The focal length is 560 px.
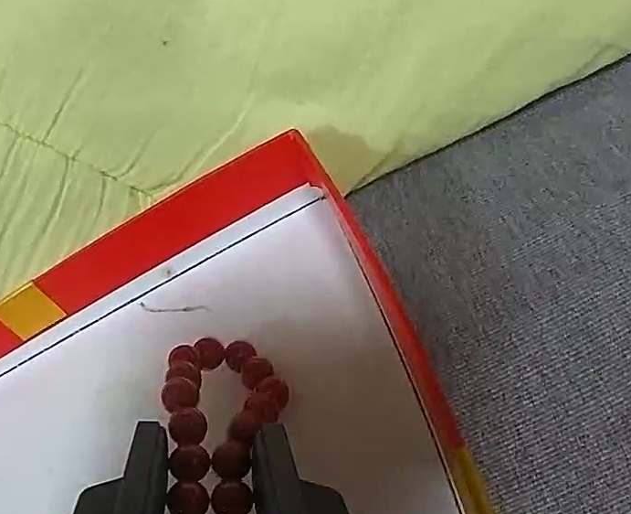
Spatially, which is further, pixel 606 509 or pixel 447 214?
pixel 447 214

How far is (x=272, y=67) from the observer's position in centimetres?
17.9

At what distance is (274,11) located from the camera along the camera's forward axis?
0.171m

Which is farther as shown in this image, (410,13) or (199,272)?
(199,272)

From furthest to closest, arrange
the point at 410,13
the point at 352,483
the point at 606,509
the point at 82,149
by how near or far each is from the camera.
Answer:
1. the point at 82,149
2. the point at 410,13
3. the point at 352,483
4. the point at 606,509

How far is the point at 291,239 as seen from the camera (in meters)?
0.186

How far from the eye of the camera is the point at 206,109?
187 millimetres

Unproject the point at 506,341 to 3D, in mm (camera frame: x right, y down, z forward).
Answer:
(52, 22, 144)

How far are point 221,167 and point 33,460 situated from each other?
0.125 metres

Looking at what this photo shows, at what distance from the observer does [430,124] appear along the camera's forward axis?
0.182m

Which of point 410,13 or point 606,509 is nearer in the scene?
point 606,509

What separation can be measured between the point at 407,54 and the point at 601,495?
0.446 ft

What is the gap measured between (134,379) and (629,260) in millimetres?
160

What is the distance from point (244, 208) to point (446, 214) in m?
0.067

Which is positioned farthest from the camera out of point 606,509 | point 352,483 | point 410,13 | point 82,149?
point 82,149

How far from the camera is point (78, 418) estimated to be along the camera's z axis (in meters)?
0.178

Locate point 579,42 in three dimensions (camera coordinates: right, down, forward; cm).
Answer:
(9.2, -7.2, 16.6)

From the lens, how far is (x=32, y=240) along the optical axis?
7.91 inches

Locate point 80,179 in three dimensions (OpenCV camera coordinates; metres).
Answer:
(-0.085, -0.029, 0.192)

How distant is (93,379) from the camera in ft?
0.609

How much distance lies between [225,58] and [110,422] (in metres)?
0.128

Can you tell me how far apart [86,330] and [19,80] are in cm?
9.8

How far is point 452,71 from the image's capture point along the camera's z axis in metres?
0.171
